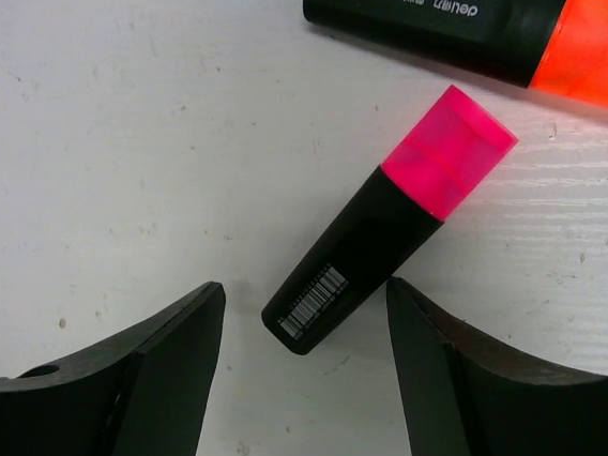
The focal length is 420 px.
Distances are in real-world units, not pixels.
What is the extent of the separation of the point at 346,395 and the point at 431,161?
10.2 cm

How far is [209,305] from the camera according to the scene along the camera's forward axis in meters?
0.127

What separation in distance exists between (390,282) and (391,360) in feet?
0.112

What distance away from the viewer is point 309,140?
15.1cm

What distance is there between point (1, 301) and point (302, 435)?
171mm

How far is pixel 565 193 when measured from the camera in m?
0.127

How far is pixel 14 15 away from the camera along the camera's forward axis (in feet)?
0.609

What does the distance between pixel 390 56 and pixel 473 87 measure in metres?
0.028

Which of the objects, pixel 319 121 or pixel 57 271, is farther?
pixel 57 271

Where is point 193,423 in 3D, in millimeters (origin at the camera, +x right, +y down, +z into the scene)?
(-29, 52, 112)

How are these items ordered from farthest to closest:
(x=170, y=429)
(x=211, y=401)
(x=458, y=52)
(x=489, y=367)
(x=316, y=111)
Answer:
(x=211, y=401)
(x=316, y=111)
(x=458, y=52)
(x=170, y=429)
(x=489, y=367)

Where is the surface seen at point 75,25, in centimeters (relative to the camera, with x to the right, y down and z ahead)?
(-9.3, -8.3, 17.6)

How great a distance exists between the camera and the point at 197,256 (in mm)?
177

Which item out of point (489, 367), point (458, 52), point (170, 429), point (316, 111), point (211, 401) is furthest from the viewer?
point (211, 401)

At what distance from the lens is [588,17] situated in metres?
0.104

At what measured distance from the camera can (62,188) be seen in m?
0.195

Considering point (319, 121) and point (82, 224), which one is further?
point (82, 224)

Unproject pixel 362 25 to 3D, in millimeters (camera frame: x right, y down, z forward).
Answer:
(18, -61, 127)

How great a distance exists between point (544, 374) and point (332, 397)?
0.381 feet

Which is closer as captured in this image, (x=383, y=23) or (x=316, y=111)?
(x=383, y=23)

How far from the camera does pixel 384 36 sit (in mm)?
127

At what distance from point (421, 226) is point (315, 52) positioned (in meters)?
0.071

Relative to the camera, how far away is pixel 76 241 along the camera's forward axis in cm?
19.8
